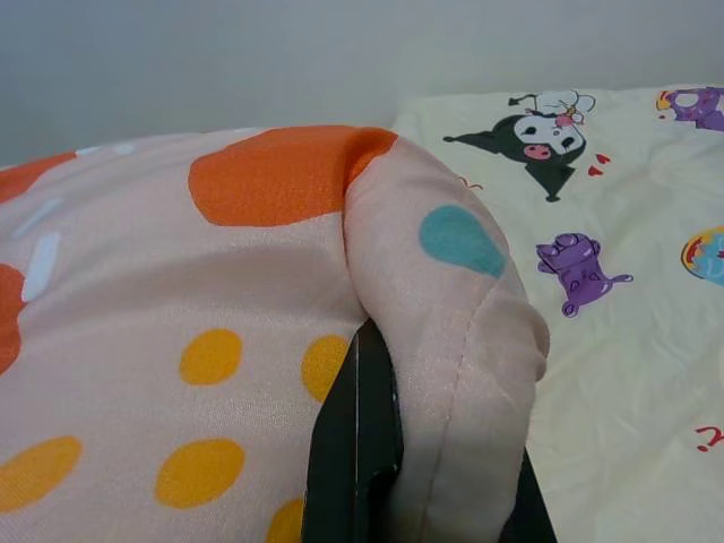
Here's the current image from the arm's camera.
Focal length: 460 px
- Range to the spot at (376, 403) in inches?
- roughly 2.9 inches
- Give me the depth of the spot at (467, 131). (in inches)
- roughly 29.8 inches
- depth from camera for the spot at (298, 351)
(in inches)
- roughly 4.0 inches
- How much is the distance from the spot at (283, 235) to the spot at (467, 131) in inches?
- roughly 27.8 inches
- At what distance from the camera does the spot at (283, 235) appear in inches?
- roughly 4.3 inches
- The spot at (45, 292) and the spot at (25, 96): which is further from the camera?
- the spot at (25, 96)
